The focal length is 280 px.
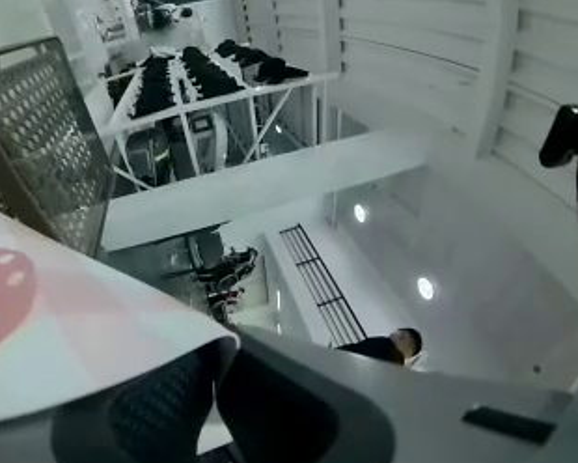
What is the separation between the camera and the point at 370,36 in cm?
234.7

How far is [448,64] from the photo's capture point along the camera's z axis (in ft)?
6.147

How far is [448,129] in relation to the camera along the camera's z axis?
85.50 inches

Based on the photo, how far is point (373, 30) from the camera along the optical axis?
7.451 feet

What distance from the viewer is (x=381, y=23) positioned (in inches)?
84.82

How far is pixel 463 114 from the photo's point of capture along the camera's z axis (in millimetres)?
1989

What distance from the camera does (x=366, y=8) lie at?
85.95 inches
